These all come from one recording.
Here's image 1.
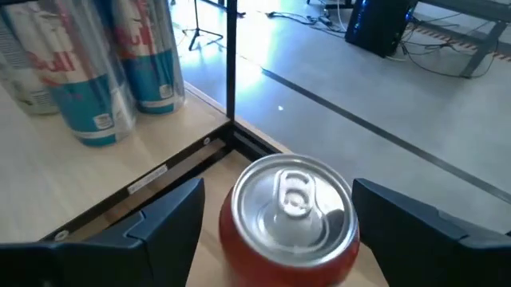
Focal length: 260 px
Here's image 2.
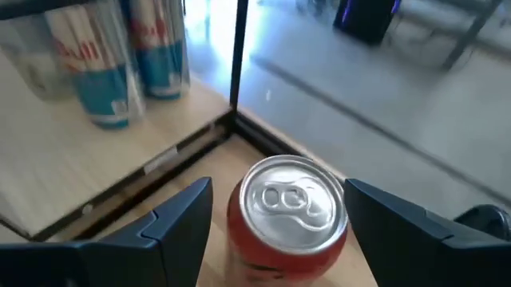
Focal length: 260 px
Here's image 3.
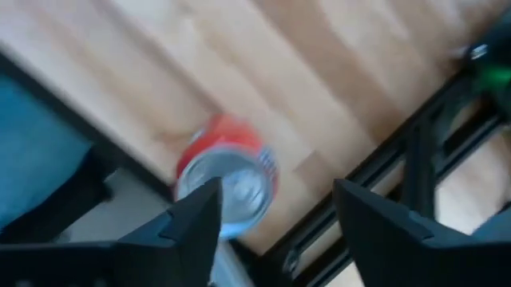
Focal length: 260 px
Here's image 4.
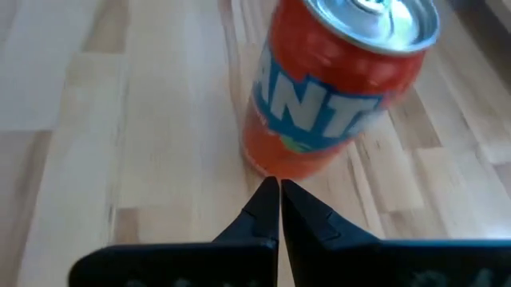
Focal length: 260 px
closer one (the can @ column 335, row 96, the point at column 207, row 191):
can @ column 335, row 96
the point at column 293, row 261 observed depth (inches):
3.2
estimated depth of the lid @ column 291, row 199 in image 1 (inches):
4.3
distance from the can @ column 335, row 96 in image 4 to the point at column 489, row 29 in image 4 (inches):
15.3
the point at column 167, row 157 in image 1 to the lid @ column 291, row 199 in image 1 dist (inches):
5.8
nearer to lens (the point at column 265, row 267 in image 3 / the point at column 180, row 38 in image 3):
point at column 180, row 38 in image 3
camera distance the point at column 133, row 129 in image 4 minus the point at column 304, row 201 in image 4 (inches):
4.0
